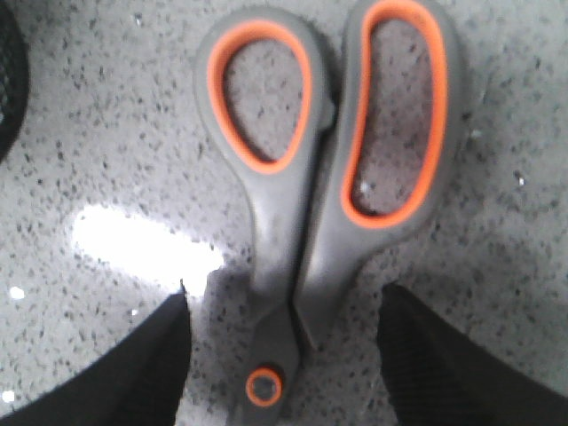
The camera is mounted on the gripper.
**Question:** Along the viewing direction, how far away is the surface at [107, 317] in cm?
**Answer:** 14.3 cm

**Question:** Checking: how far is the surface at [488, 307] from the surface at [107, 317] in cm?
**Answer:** 12.0 cm

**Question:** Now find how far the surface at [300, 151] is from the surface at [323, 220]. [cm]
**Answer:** 2.1 cm

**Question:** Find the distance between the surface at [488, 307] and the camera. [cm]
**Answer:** 13.4 cm

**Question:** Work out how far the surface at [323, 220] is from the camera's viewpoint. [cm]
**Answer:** 12.6 cm

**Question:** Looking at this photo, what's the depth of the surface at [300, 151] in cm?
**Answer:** 12.6 cm

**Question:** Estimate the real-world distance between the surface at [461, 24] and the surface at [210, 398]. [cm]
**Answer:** 14.1 cm

